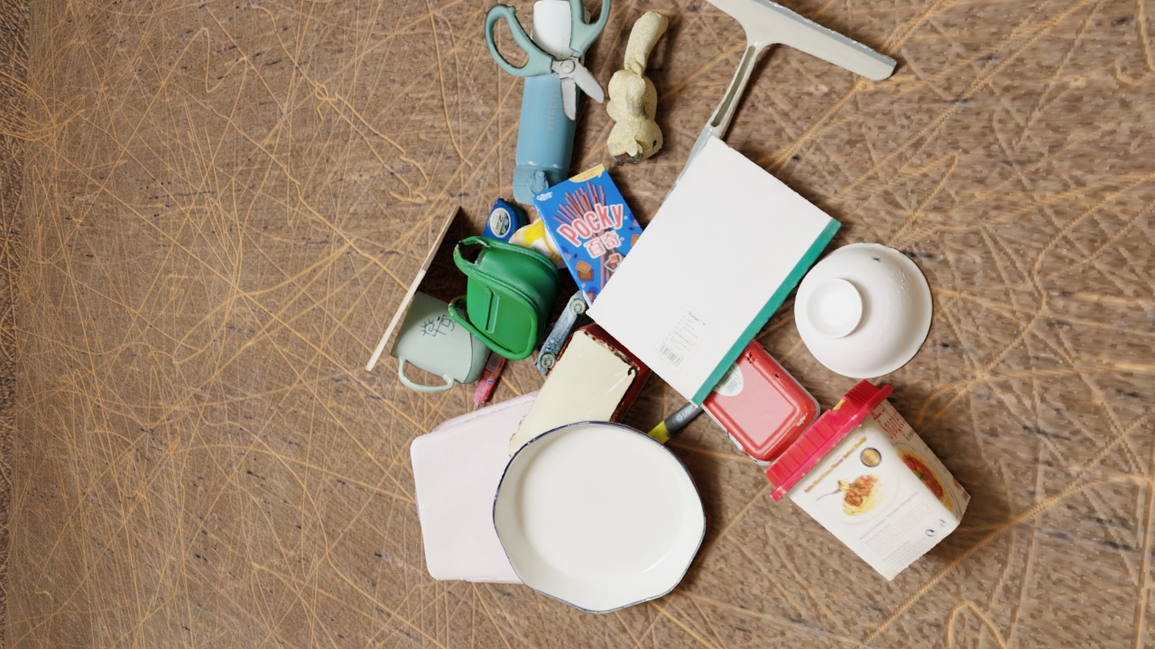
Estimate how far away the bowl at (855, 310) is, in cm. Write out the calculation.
Endpoints: (794, 310), (932, 310)
Physical size ≈ 11.6 cm
Size in pixels = 932 - 794 = 138 px
Focal length ≈ 830 px
Distance from the camera = focal length · physical size / size in pixels = 830 · 11.6 / 138 = 69.8 cm
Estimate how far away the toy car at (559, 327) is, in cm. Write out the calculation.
Endpoints: (584, 294), (538, 371)
Physical size ≈ 9.7 cm
Size in pixels = √((584 - 538)² + (371 - 294)²) = 90 px
Distance from the camera = focal length · physical size / size in pixels = 830 · 9.7 / 90 = 89.5 cm
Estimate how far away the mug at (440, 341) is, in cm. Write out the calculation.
Endpoints: (446, 302), (409, 388)
Physical size ≈ 11.0 cm
Size in pixels = √((446 - 409)² + (388 - 302)²) = 94 px
Distance from the camera = focal length · physical size / size in pixels = 830 · 11.0 / 94 = 97.1 cm
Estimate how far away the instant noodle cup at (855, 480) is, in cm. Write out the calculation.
Endpoints: (814, 421), (933, 548)
Physical size ≈ 14.0 cm
Size in pixels = √((933 - 814)² + (548 - 421)²) = 174 px
Distance from the camera = focal length · physical size / size in pixels = 830 · 14.0 / 174 = 66.8 cm
